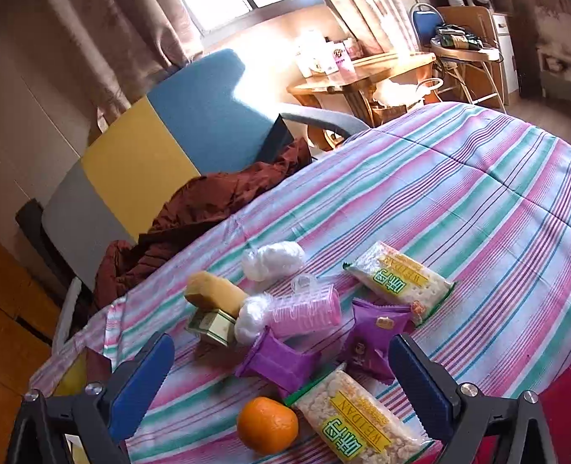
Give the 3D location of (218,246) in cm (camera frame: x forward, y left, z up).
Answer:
(41.9, 11.1, -2.2)

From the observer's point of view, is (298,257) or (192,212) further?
(192,212)

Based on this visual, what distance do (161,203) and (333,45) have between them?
1047mm

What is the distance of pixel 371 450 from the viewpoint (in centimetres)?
11.8

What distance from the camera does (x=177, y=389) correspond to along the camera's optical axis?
24.6cm

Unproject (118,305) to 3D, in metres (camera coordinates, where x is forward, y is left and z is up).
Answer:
(0.456, 0.363, -0.150)

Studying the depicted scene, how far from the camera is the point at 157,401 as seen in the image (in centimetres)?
24.1

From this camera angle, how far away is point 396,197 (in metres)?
0.31

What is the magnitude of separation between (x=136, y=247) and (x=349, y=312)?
0.56m

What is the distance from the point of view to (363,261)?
0.816ft

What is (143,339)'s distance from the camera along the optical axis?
0.34m

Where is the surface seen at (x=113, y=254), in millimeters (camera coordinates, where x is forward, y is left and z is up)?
(591, 472, -51)

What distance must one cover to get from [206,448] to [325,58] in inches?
51.44

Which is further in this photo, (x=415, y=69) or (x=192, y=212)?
(x=415, y=69)

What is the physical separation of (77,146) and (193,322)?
1.22 metres

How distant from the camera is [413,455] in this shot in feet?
0.35

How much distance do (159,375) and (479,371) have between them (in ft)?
0.71

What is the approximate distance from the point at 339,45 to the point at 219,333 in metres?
1.30

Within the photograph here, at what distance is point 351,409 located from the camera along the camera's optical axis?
0.15 meters

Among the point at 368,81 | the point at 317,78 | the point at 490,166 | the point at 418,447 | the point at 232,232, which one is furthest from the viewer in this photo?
the point at 317,78

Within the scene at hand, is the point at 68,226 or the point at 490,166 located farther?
the point at 68,226

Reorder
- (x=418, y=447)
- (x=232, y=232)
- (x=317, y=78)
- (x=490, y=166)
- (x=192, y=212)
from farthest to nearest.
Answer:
1. (x=317, y=78)
2. (x=192, y=212)
3. (x=232, y=232)
4. (x=490, y=166)
5. (x=418, y=447)

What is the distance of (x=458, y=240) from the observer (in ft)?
0.76
